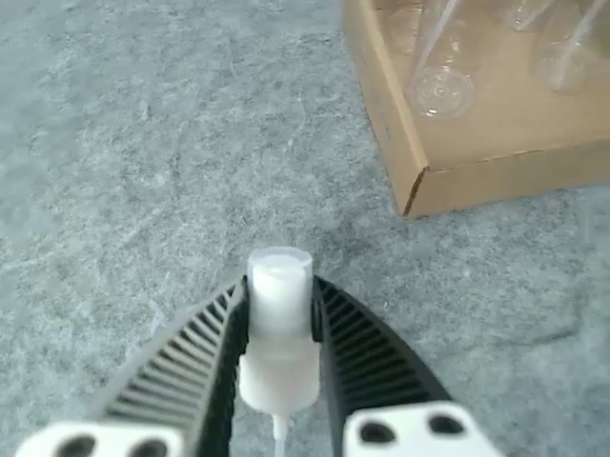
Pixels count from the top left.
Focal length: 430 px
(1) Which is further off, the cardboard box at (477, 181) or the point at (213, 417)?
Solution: the cardboard box at (477, 181)
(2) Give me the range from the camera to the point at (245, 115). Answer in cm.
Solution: 29.7 centimeters
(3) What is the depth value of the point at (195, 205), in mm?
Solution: 228 millimeters
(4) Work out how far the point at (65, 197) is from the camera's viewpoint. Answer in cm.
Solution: 24.0 centimeters
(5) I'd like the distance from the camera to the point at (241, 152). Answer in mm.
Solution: 239 millimeters
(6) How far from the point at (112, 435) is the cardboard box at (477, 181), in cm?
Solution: 17.3 centimeters
